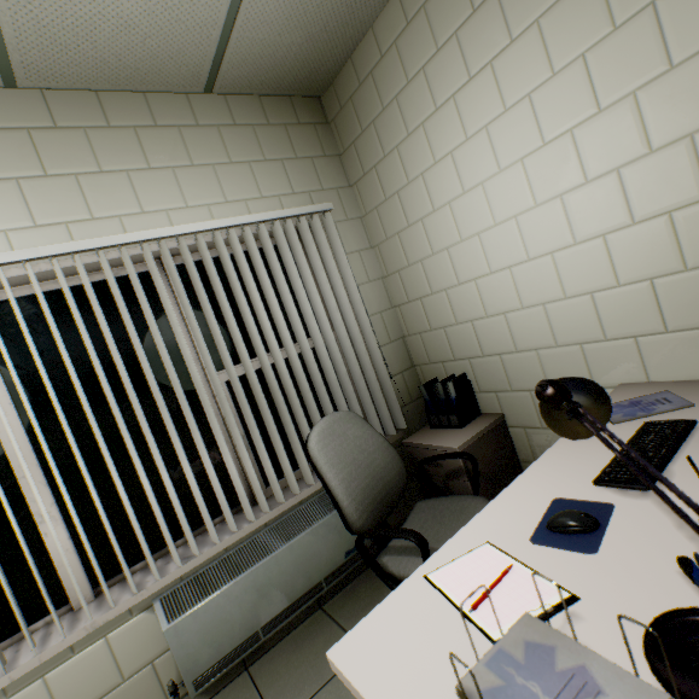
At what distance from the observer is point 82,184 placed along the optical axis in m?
2.06

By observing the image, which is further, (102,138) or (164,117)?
(164,117)

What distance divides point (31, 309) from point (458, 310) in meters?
2.45

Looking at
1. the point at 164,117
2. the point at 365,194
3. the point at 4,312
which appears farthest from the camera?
the point at 365,194

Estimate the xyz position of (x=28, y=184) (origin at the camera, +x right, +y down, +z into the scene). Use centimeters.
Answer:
(-161, -83, 193)

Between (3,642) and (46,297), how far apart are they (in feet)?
5.43

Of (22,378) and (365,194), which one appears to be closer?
(22,378)

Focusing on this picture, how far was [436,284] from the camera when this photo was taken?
266 cm

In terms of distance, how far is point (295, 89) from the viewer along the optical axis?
2727mm

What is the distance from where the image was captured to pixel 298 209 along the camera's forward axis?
101 inches

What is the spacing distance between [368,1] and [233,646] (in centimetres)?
362

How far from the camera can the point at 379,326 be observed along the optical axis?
2977 mm

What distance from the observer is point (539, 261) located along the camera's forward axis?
205 cm

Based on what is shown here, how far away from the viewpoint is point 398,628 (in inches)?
38.0

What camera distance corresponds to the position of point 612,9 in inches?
58.9

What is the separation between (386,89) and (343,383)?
192 centimetres

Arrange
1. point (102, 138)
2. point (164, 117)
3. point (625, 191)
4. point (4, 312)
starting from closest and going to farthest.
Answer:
point (625, 191) < point (4, 312) < point (102, 138) < point (164, 117)

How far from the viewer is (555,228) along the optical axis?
1.93 metres

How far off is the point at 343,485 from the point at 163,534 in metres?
1.01

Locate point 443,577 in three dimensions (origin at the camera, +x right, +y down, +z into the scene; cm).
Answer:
(26, 63, 107)

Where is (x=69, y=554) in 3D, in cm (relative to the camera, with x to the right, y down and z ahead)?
(-140, 103, 195)

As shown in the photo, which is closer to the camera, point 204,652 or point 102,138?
point 204,652

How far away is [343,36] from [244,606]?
3.38 meters
